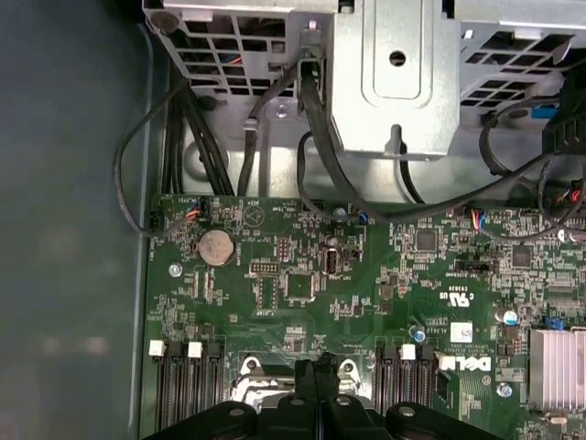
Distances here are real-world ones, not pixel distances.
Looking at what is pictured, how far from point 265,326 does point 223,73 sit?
0.143 m

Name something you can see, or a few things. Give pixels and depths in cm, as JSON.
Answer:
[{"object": "round coin battery", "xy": [217, 246], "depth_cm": 20.6}, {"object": "silver drive cage", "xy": [394, 74], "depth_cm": 13.4}]

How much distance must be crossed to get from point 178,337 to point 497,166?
207 millimetres

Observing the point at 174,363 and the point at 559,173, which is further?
the point at 559,173

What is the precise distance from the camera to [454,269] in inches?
8.45

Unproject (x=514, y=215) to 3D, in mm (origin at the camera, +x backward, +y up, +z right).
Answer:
(-217, 6, 134)

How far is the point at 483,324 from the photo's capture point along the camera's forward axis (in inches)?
8.41

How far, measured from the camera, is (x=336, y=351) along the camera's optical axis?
21.2 cm

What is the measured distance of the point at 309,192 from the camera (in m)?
0.226

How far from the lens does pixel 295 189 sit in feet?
0.745

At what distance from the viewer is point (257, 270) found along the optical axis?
8.34 inches

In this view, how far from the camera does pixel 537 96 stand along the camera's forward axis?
0.202 m

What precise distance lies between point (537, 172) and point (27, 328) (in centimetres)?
26.2

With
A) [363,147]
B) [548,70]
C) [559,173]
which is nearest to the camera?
[363,147]

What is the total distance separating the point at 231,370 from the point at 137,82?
167 millimetres

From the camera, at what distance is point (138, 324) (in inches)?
8.04

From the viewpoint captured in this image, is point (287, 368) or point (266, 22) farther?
point (287, 368)

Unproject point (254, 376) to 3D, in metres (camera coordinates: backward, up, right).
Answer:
(-0.205, -0.086, -0.021)
